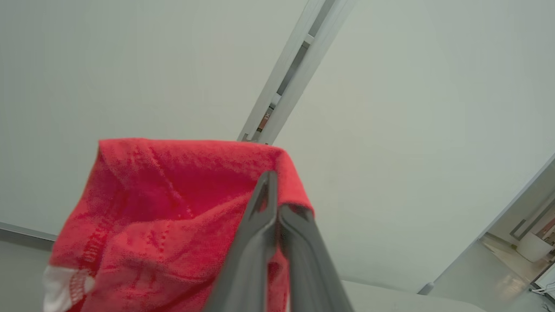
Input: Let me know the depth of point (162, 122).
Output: 56.3cm
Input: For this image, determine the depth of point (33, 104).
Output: 48.0cm
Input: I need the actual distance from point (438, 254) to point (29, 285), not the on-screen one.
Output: 128.6cm
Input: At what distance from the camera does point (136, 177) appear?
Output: 12.0cm
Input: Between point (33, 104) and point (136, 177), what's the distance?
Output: 55.2cm
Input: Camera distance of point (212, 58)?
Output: 53.2cm
